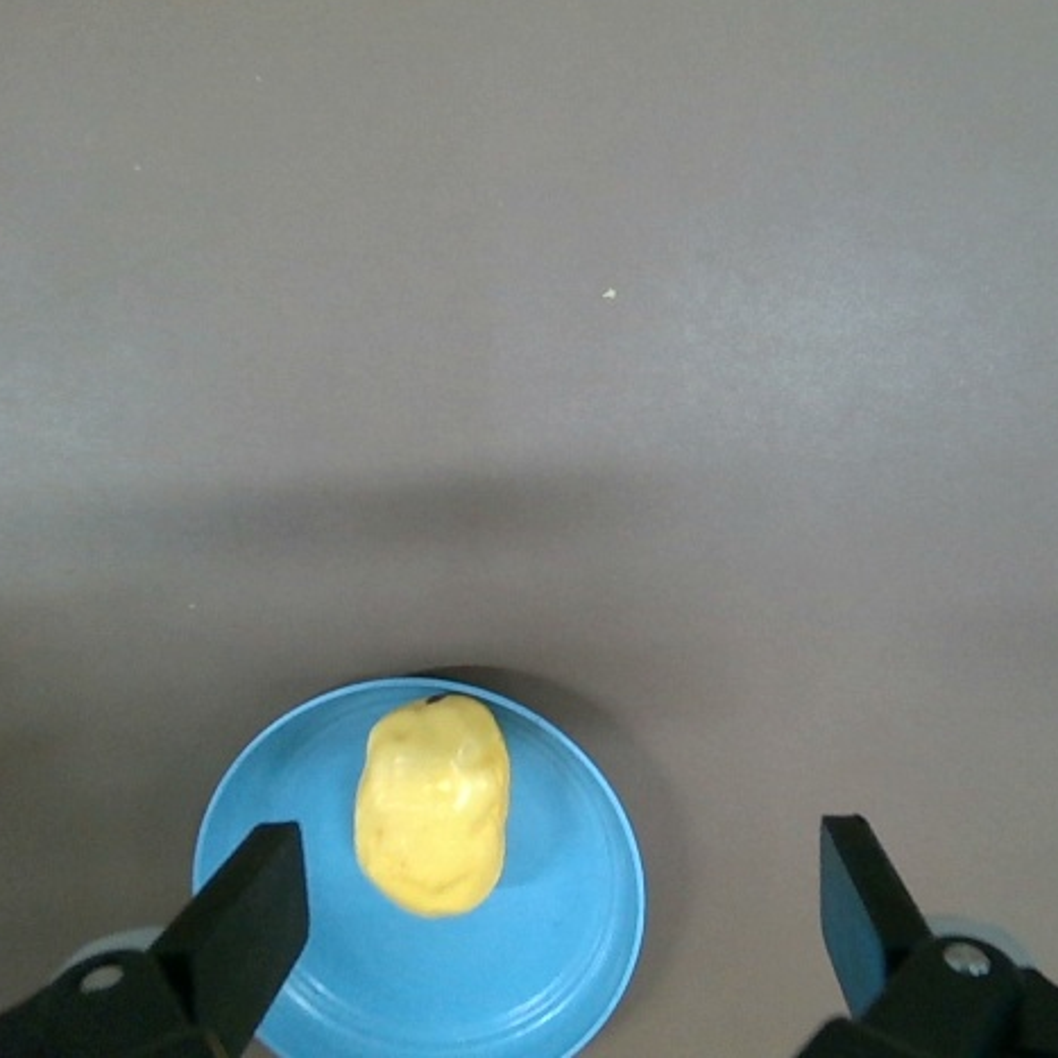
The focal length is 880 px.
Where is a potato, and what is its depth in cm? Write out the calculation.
Pixel: (438, 807)
Opposite edges: (422, 916), (442, 697)
Span in pixels = sqrt((442 - 422)^2 + (916 - 697)^2) = 220 px
Actual span ≈ 8.9 cm
Distance = focal length * actual span / span in pixels = 880 * 8.9 / 220 = 35.6 cm
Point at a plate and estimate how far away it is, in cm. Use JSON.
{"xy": [574, 925], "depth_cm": 39.1}
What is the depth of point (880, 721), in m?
0.385
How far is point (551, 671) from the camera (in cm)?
38.7
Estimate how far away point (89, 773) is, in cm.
40.0
